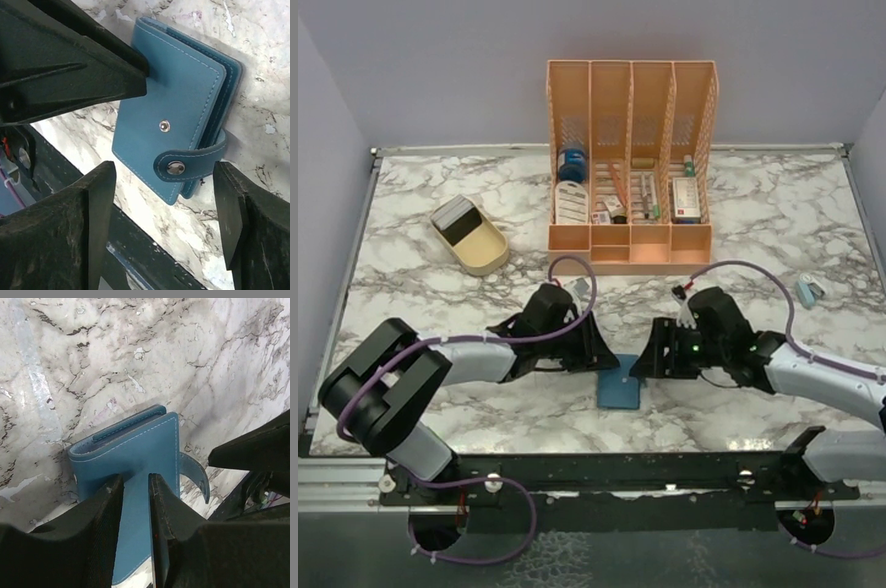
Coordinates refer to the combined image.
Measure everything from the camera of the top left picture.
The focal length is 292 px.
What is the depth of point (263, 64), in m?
0.150
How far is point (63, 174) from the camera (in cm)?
35.1
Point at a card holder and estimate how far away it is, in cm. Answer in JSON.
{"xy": [181, 116], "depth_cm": 17.3}
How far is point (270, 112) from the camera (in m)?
0.155
